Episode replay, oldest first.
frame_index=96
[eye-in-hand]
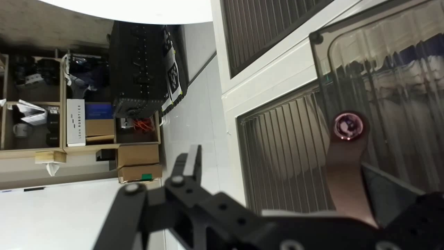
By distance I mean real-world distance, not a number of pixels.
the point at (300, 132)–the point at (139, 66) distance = 1.71 metres
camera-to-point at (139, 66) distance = 1.79 metres
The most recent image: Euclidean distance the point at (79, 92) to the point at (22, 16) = 0.62 metres
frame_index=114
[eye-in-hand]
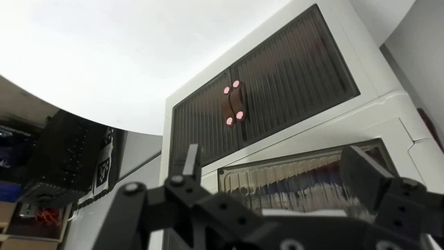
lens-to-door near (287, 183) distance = 0.34 metres
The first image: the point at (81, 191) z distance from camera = 2.14 metres
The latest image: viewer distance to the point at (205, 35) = 0.53 metres
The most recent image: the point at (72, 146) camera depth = 1.80 metres
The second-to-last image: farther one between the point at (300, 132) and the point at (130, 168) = the point at (130, 168)
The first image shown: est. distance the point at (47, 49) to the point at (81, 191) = 1.22 metres
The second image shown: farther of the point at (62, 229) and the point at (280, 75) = the point at (62, 229)
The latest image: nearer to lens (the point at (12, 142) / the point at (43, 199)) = the point at (43, 199)
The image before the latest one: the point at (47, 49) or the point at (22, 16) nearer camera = the point at (22, 16)
